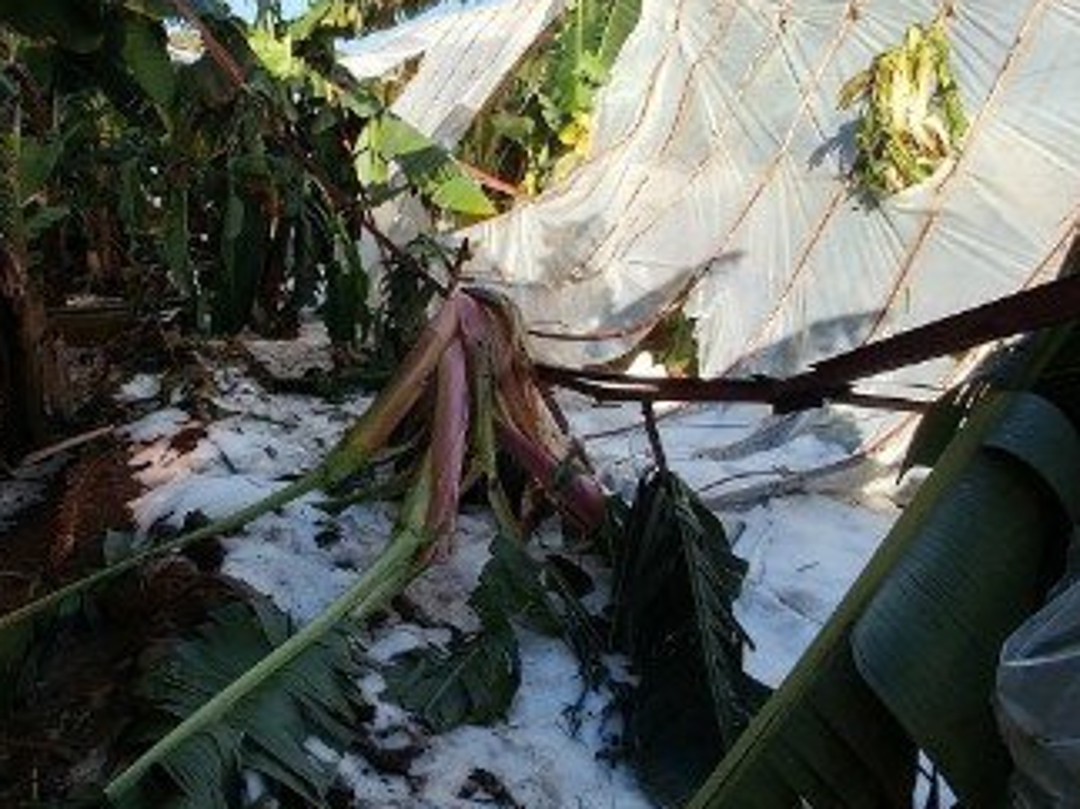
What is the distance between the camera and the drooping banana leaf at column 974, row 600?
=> 1.85m
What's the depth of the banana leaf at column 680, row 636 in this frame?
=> 3.05m
